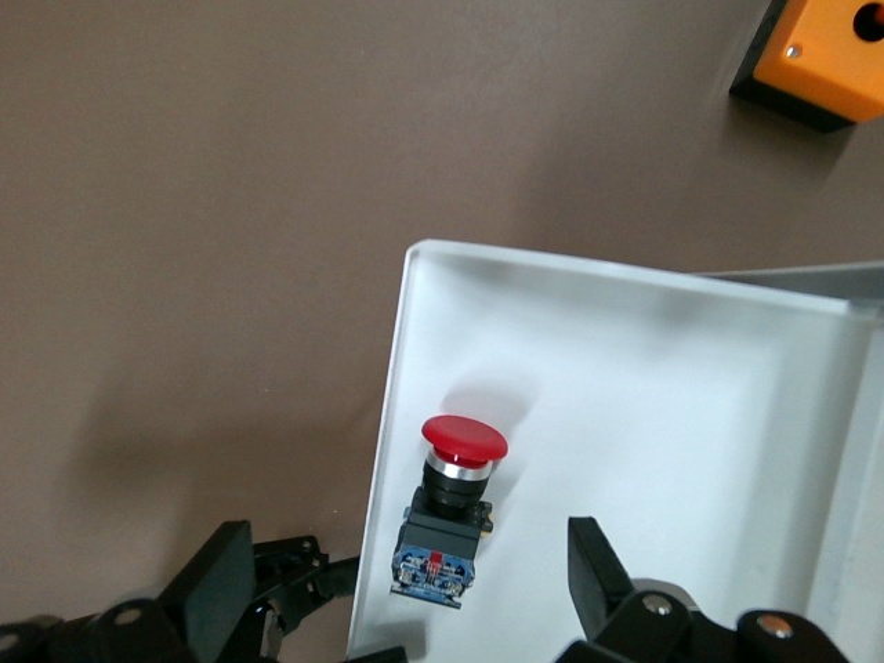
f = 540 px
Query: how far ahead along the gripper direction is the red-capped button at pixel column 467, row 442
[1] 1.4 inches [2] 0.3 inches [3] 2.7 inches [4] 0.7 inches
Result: [3]
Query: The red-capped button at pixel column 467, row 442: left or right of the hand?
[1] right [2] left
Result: [1]
